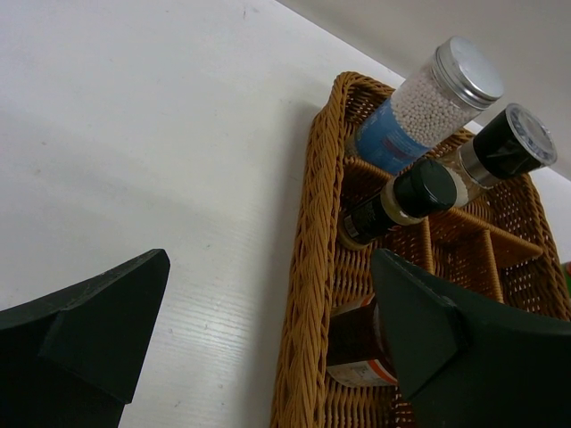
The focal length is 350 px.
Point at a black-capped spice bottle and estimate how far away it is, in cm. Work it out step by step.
Pixel: (421, 192)
Edge pixels: (384, 185), (403, 226)
Size in pixels = sqrt((403 - 384)^2 + (226 - 185)^2) = 45 px
Real size: about 3.4 cm
Distance from the camera = focal length * real size / size in pixels = 350 * 3.4 / 45 = 26.4 cm
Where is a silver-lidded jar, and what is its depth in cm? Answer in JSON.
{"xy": [457, 84], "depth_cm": 24.4}
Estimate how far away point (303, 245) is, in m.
0.286
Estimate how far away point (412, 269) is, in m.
0.112
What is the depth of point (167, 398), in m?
0.218
